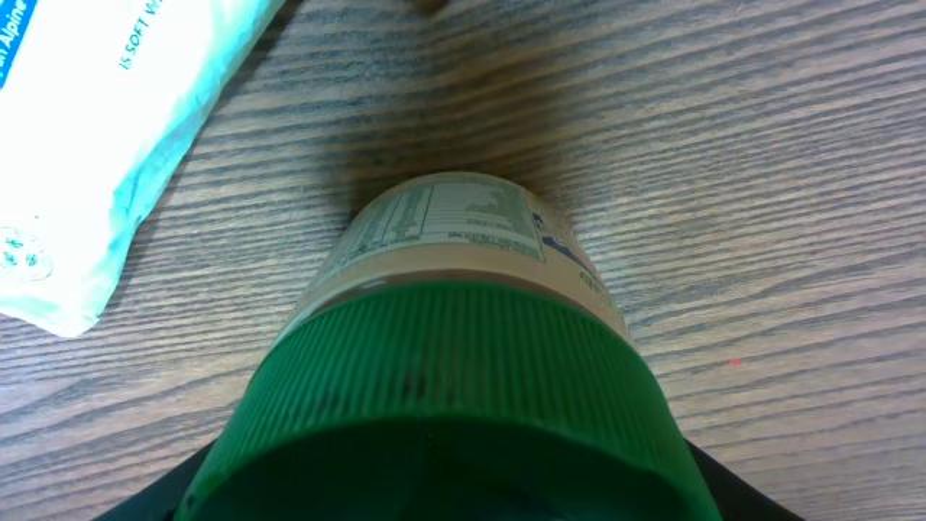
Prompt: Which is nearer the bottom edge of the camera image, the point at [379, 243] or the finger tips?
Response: the finger tips

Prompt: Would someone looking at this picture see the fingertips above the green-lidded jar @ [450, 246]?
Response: no

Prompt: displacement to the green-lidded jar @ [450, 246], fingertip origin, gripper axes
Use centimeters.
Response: 0.1 centimeters left, then 4.2 centimeters up, then 0.4 centimeters back

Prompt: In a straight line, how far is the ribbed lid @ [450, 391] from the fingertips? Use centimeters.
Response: 5.0 centimeters

